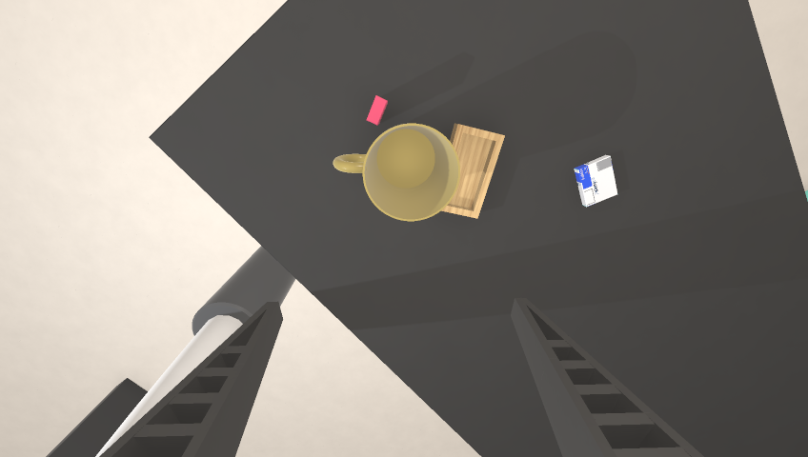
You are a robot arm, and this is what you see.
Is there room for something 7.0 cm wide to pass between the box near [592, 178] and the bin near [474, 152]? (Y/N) Y
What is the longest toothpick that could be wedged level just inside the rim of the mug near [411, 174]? 8.2 cm
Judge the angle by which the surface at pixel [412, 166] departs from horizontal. 0 deg
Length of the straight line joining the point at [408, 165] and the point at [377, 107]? 8.6 cm
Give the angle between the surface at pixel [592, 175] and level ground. 0 deg
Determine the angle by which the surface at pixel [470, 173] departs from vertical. 90 deg
